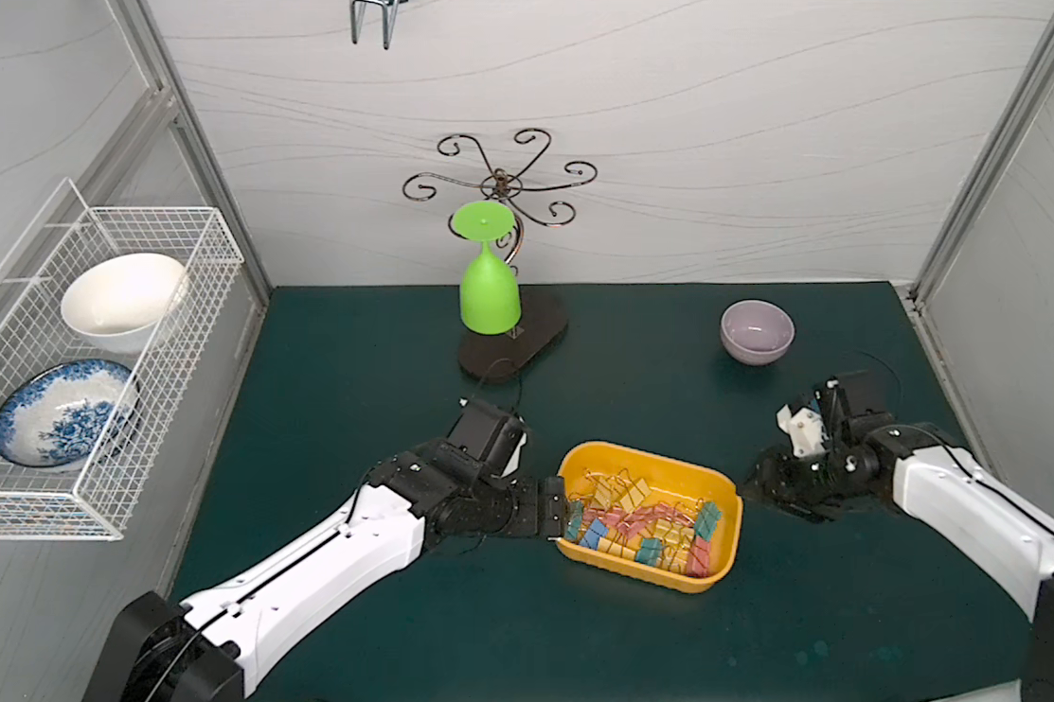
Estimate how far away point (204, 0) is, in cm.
88.1
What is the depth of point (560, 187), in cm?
91.1
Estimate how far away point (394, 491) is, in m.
0.58
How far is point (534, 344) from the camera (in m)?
1.14
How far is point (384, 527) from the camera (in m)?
0.55
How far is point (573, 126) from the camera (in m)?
1.03
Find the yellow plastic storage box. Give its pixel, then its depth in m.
(670, 523), 0.906 m
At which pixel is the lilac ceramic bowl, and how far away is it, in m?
(754, 330), 1.145 m
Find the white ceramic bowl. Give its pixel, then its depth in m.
(118, 311), 0.726 m
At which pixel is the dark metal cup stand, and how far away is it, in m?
(544, 321), 1.183 m
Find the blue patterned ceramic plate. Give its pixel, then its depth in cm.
(76, 411), 66.6 cm
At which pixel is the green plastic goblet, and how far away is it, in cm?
(491, 287), 91.4 cm
